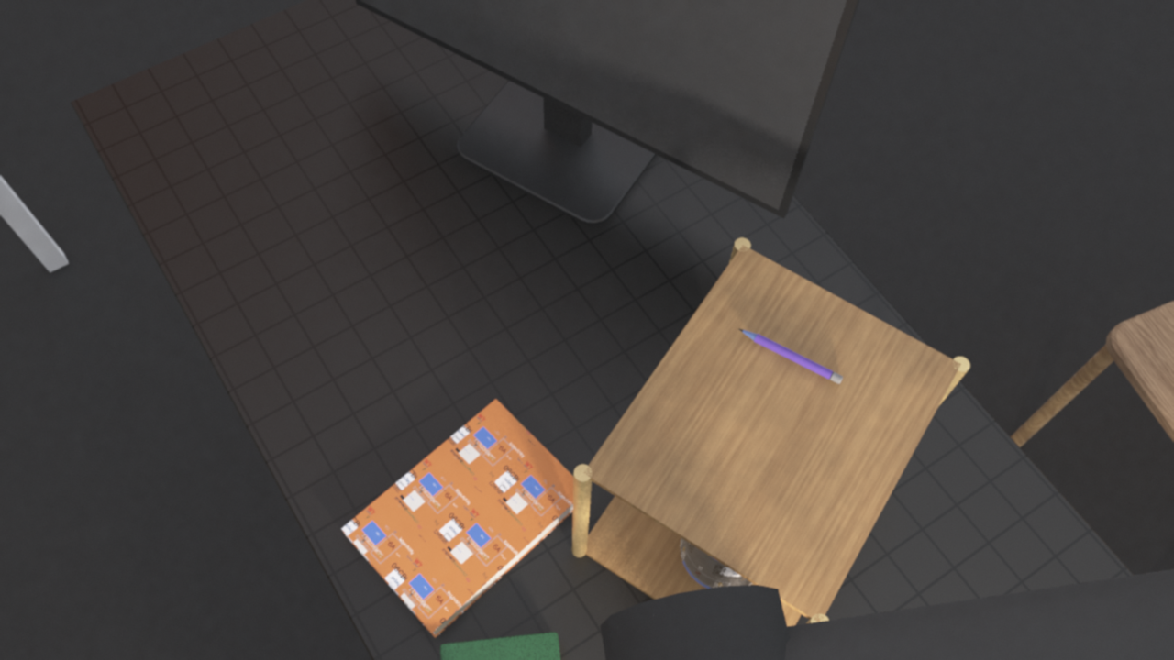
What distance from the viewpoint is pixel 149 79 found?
52.68 inches

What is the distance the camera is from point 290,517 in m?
2.023

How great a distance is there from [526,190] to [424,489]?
0.399 metres

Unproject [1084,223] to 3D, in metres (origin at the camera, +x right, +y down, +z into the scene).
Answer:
(1.150, -0.247, 2.383)

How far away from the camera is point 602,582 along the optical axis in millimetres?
1046

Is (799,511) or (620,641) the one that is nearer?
(620,641)

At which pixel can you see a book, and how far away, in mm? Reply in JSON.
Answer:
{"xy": [463, 516], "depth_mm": 1049}

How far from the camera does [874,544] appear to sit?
42.15 inches

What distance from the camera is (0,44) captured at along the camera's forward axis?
2.568 m

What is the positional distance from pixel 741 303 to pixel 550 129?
0.466m

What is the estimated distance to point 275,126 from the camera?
1307 millimetres

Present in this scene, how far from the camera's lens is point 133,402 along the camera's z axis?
83.81 inches

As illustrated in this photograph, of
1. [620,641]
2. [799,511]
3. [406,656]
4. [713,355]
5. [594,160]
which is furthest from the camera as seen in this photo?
[594,160]

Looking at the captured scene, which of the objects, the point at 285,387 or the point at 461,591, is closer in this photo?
the point at 461,591

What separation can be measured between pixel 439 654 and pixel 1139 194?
2.118m

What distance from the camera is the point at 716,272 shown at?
121.9cm

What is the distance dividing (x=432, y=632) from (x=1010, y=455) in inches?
25.22

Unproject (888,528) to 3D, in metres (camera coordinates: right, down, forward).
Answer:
(0.315, 0.208, 1.079)
